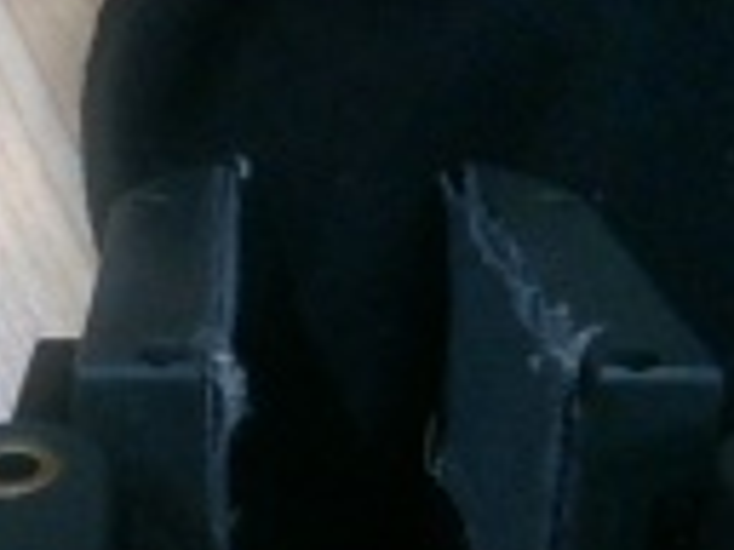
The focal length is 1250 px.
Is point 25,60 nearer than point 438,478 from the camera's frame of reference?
No

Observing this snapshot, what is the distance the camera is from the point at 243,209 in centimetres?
9.5

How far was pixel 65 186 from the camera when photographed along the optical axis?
11.3cm

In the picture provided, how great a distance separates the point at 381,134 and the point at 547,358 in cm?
3.0

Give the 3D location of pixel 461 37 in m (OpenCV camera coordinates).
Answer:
(0.007, -0.020, 0.103)

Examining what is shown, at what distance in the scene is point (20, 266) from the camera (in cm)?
11.4

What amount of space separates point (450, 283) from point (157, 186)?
0.077 ft

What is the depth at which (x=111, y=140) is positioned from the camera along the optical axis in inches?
3.95

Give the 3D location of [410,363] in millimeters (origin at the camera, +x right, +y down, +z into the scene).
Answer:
(3, 7, 95)

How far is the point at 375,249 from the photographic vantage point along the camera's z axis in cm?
9.7

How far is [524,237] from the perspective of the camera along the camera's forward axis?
0.293ft

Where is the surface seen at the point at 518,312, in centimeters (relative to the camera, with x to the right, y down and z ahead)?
(0.9, 0.2, 8.2)

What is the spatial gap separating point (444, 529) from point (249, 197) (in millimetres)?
29

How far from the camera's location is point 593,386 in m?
0.074

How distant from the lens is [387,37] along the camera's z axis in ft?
0.340

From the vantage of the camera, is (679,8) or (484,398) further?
(679,8)

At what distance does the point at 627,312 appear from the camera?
8.0 cm

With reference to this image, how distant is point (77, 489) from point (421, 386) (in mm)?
34

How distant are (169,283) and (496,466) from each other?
0.97 inches
